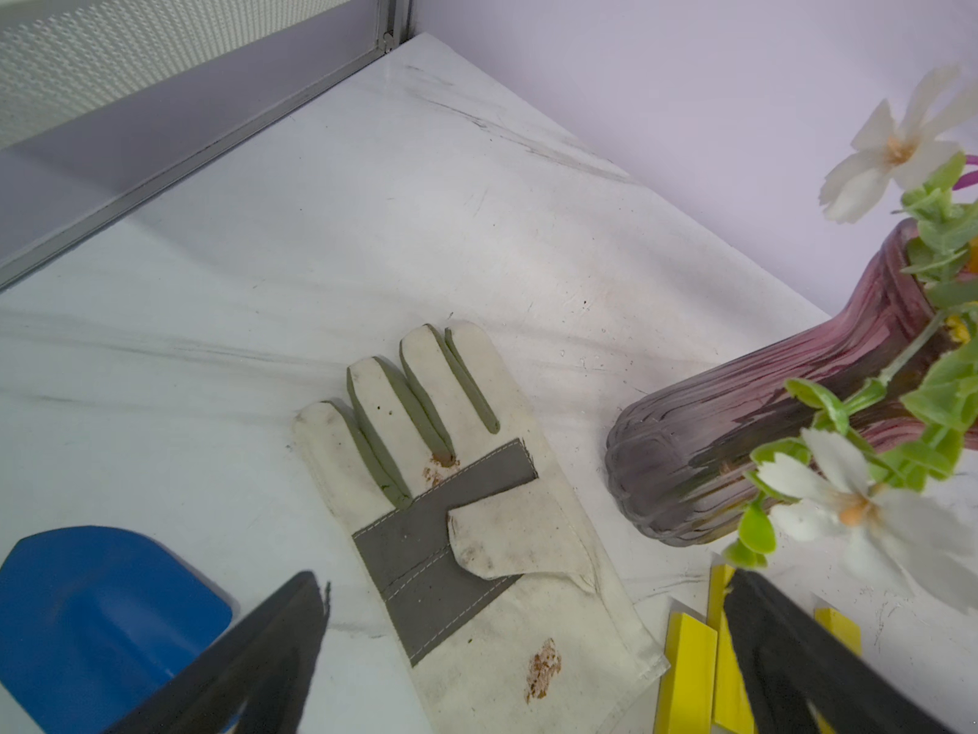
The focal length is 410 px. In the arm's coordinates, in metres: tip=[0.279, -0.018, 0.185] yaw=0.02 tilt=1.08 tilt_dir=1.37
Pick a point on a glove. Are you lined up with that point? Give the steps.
Glove: pixel (531, 648)
Where the gripper would land if lowered vertically: (416, 623)
Offset right in the picture ≈ 0.069 m
Offset up in the picture ≈ -0.010 m
Picture right, in the arm's axes = (cos(yaw), sin(yaw)) = (cos(0.02), sin(0.02)) = (1.000, 0.020)
Picture up, in the arm's axes = (-sin(yaw), cos(yaw)) = (-0.020, 1.000)
Move = offset right × picture right + offset up × picture up = 0.069 × (1.000, 0.020) + (-0.010) × (-0.020, 1.000) = (0.069, -0.009) m
Goal = tip + move = (0.279, -0.018) + (0.069, -0.009) = (0.348, -0.027) m
Length of the move = √(0.069² + (-0.009)²) = 0.070 m
Lined up (within 0.02 m)? 0.070 ≥ 0.02, so no
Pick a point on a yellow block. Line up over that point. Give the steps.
Yellow block: pixel (690, 648)
Where the gripper would land if lowered vertically: (416, 623)
Offset right in the picture ≈ 0.177 m
Offset up in the picture ≈ -0.012 m
Picture right, in the arm's axes = (cos(yaw), sin(yaw)) = (cos(0.02), sin(0.02)) = (1.000, 0.020)
Picture up, in the arm's axes = (-sin(yaw), cos(yaw)) = (-0.020, 1.000)
Move = offset right × picture right + offset up × picture up = 0.177 × (1.000, 0.020) + (-0.012) × (-0.020, 1.000) = (0.177, -0.008) m
Goal = tip + move = (0.279, -0.018) + (0.177, -0.008) = (0.456, -0.026) m
Length of the move = √(0.177² + (-0.008)²) = 0.177 m
Lined up already (within 0.02 m)? 0.177 ≥ 0.02, so no
